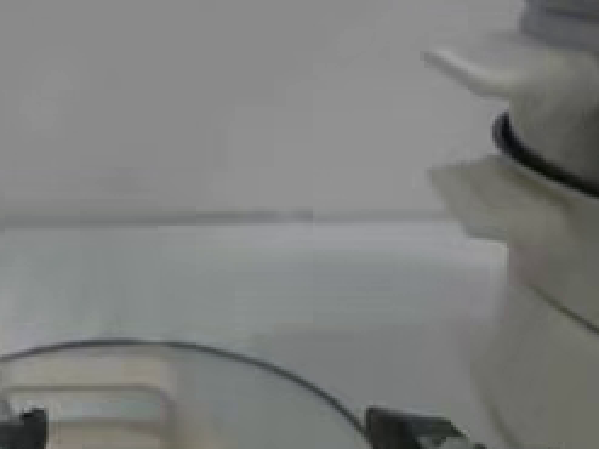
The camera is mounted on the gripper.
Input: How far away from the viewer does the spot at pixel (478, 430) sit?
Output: About 43 cm from the camera.
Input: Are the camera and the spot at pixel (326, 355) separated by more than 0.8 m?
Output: no
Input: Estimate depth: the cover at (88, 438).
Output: About 34 cm from the camera.
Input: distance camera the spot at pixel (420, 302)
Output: Close to 57 cm.
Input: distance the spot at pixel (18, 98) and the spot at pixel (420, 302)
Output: Close to 37 cm.
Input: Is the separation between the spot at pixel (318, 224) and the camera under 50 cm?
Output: no
